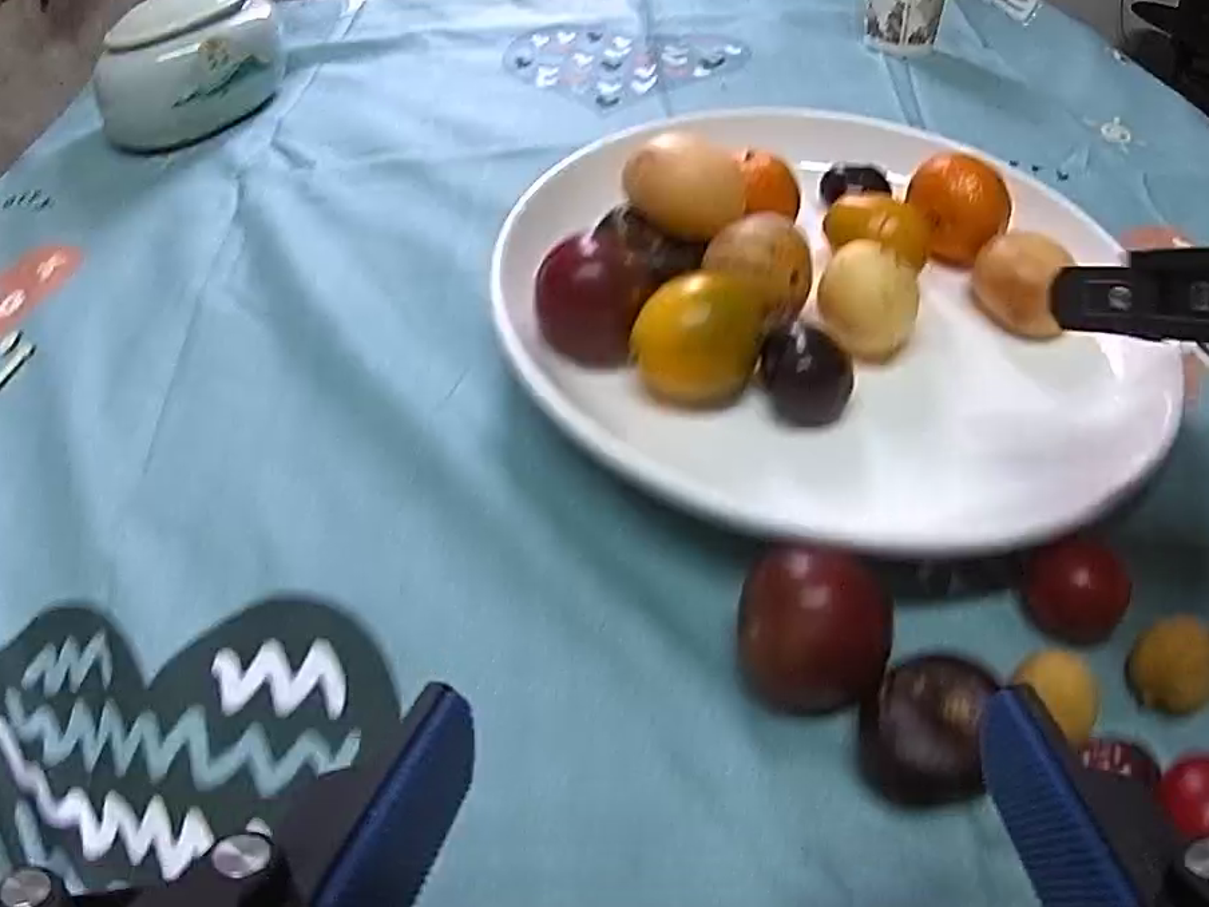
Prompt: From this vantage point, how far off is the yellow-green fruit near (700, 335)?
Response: I'd estimate 249 millimeters.

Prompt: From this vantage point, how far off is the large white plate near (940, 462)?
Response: I'd estimate 264 millimeters.

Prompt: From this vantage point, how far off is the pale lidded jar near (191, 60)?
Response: I'd estimate 370 millimeters.

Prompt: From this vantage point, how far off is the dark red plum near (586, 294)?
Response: I'd estimate 255 millimeters.

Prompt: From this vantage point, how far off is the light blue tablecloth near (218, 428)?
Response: I'd estimate 254 millimeters.

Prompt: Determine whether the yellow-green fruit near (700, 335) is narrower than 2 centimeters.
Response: no

